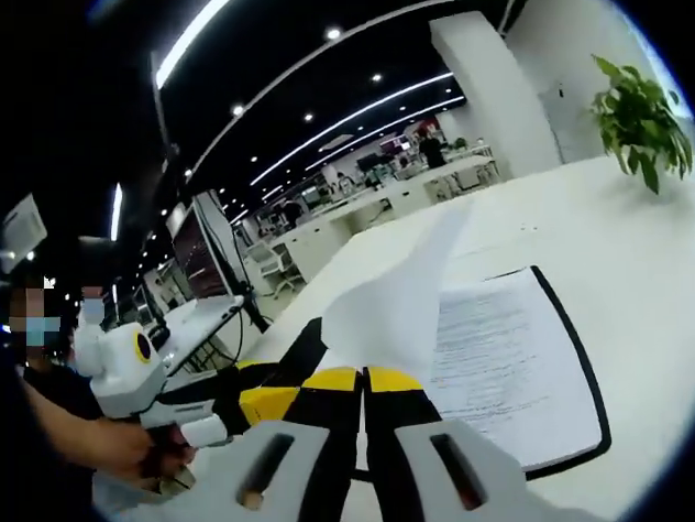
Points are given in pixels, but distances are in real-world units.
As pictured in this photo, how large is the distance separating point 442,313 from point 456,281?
0.336 ft

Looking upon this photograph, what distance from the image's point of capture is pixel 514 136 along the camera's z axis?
1796 mm

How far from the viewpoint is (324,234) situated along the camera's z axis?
272.4cm

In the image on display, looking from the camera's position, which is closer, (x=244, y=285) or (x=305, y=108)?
(x=244, y=285)

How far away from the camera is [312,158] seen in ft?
19.434

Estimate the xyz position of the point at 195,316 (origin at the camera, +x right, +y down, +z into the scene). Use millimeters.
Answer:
(-441, 156, 552)

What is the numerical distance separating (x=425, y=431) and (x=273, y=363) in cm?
19.4

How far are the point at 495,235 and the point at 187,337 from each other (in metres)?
0.756

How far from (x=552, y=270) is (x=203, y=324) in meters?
0.696

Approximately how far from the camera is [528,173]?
190.0 centimetres

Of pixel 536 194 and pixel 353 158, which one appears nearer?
pixel 536 194

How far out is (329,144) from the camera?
18.835ft

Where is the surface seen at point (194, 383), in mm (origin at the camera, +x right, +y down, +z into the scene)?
(-144, 112, 158)

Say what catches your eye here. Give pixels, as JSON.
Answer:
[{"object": "sheet", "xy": [398, 295]}]

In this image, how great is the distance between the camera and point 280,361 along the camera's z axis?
1.376 ft

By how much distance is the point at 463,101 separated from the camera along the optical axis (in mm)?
4901

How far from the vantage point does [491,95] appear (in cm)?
168.5

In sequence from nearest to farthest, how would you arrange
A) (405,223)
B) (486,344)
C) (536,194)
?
(486,344) < (536,194) < (405,223)
